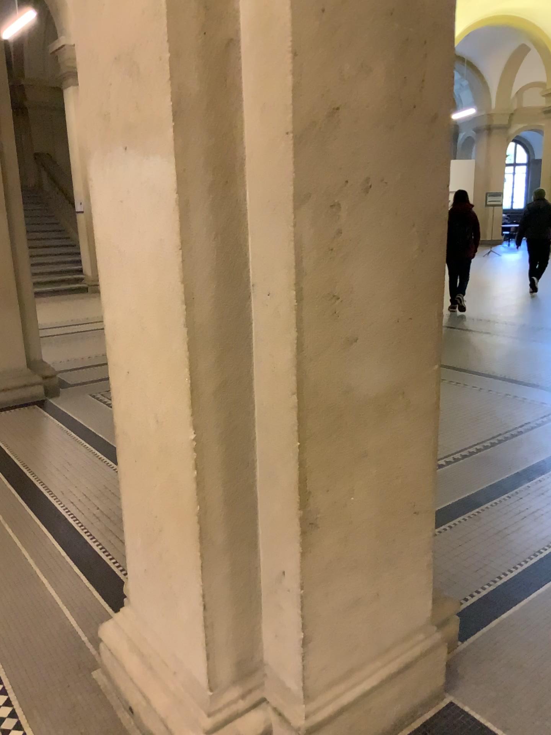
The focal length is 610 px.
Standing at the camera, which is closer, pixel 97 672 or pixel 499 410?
pixel 97 672

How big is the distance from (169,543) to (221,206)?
0.95 meters

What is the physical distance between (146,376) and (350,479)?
0.61m

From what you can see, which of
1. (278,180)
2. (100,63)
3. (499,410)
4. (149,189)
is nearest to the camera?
(278,180)

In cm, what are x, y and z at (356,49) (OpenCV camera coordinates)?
(18, -69, 135)

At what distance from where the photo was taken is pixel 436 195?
161cm

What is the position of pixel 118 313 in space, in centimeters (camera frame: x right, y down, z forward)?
(-45, -13, 177)

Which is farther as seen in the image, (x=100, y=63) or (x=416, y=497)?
(x=416, y=497)

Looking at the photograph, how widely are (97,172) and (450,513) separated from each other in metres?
2.43

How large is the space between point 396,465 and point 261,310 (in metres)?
0.61

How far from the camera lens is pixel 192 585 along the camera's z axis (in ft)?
5.39

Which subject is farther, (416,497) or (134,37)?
(416,497)

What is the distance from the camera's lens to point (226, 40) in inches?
53.5

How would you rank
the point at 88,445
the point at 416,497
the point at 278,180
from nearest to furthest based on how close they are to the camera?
the point at 278,180
the point at 416,497
the point at 88,445

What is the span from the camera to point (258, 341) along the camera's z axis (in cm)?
149

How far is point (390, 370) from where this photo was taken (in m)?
1.62

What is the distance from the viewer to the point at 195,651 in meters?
1.69

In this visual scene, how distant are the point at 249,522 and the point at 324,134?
100cm

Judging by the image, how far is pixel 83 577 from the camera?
2.69 meters

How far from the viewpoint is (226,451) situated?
5.21 feet

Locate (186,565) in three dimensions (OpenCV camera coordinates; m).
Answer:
(-0.24, 0.56, 1.65)

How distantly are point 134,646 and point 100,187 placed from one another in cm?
145

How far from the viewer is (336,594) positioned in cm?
163
